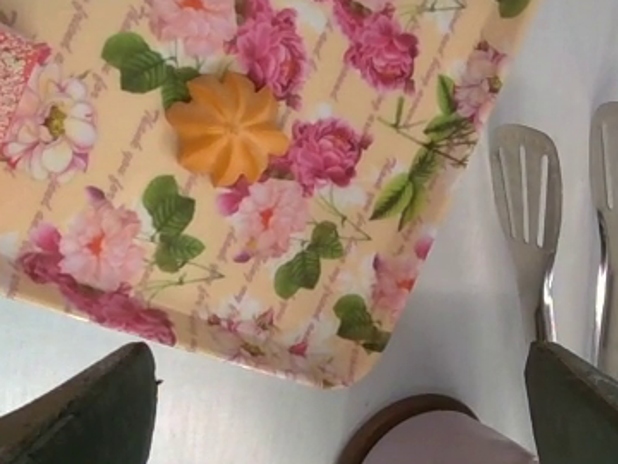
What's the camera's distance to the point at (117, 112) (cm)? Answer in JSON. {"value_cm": 26.4}
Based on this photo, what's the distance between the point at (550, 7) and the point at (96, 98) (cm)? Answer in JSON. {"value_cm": 20.7}
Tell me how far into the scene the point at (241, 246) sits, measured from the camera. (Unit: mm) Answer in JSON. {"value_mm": 294}
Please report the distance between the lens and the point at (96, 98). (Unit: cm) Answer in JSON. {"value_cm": 26.0}
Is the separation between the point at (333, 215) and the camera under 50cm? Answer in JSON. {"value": true}
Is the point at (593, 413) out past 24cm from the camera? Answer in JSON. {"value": false}
